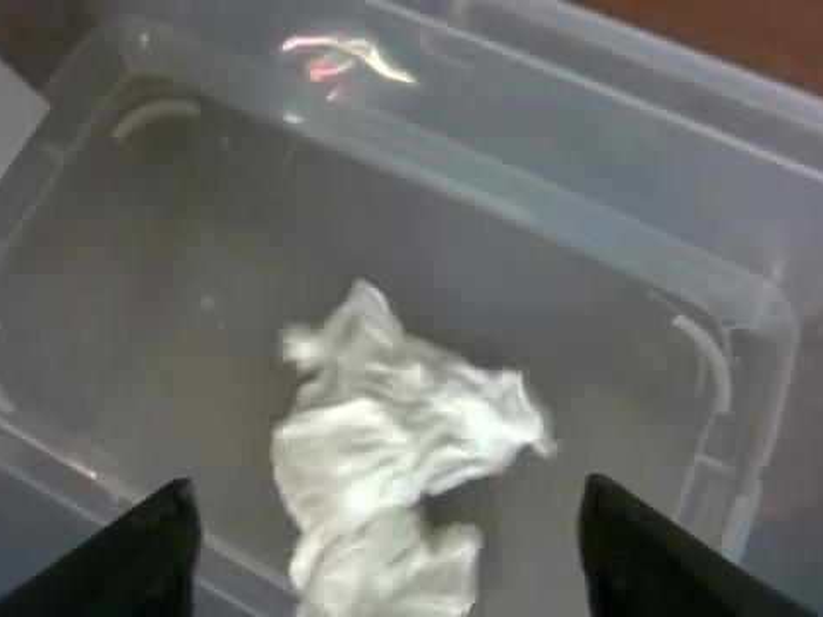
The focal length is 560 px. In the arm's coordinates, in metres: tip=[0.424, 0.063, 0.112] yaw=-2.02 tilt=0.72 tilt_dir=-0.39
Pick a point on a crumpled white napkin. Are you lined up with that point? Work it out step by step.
Crumpled white napkin: pixel (402, 436)
Where the gripper would land if lowered straight down: (403, 484)
Error right in the picture ≈ 0.000 m
Error up in the picture ≈ 0.016 m
Picture right, in the arm's axes = (cos(yaw), sin(yaw)) = (cos(-2.02), sin(-2.02)) = (-0.434, -0.901)
Picture up, in the arm's axes = (-sin(yaw), cos(yaw)) = (0.901, -0.434)
Move = error right · picture right + error up · picture up = 0.000 · (-0.434, -0.901) + 0.016 · (0.901, -0.434) = (0.014, -0.007) m
Goal = tip + move = (0.424, 0.063) + (0.014, -0.007) = (0.438, 0.056) m
Distance to move = √(0.014² + (-0.007)²) = 0.016 m
Lined up (within 0.02 m)? 0.016 < 0.02, so yes
